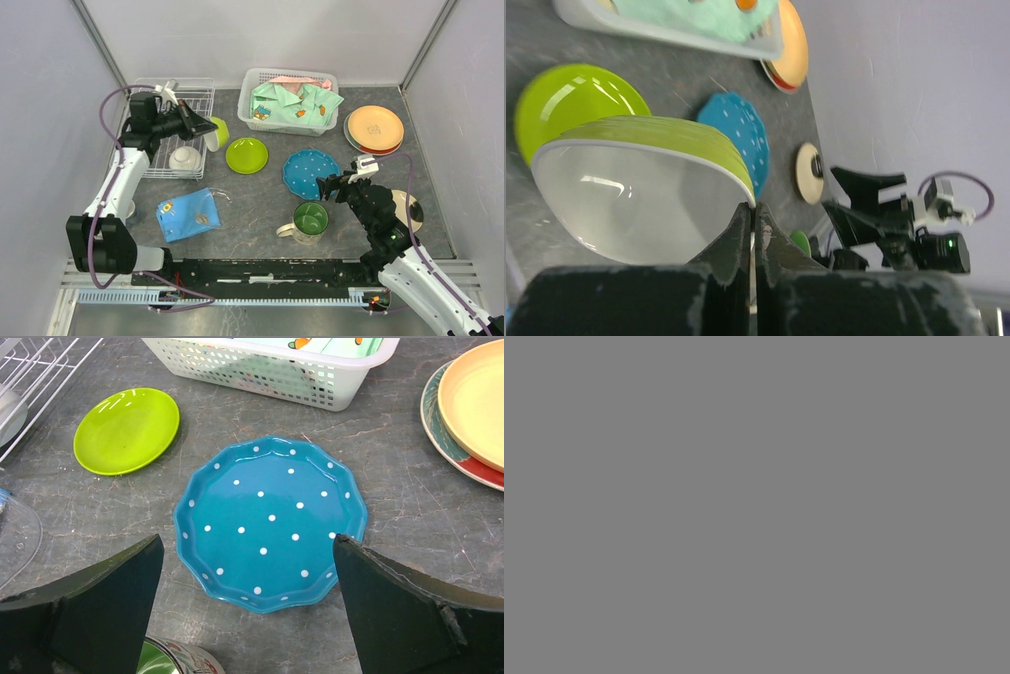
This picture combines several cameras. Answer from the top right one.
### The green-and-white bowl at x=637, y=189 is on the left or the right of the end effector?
Left.

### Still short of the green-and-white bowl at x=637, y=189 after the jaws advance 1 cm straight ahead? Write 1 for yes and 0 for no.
1

